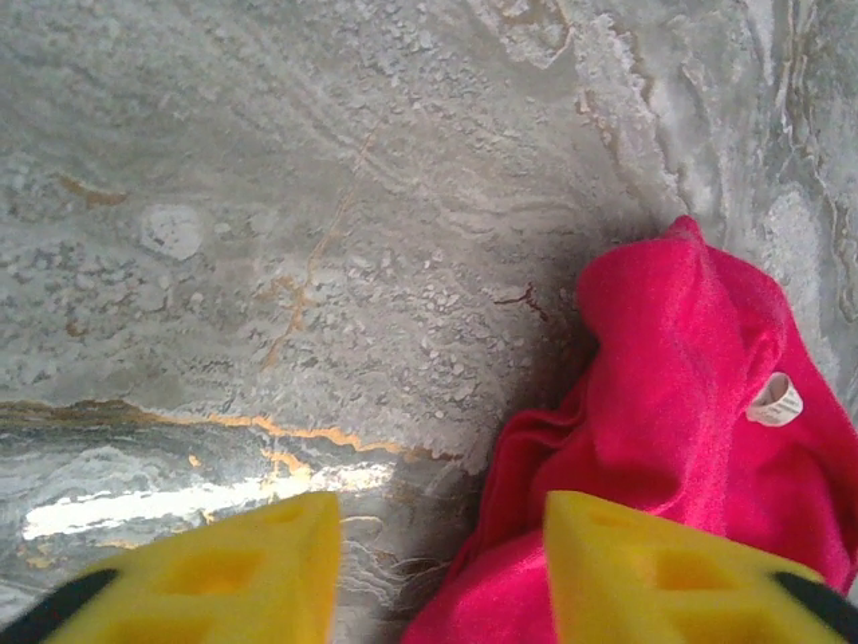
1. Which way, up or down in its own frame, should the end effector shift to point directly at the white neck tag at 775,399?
down
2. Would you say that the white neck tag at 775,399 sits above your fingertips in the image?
yes
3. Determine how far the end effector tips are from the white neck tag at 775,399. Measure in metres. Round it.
0.16 metres
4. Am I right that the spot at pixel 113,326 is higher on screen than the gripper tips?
yes
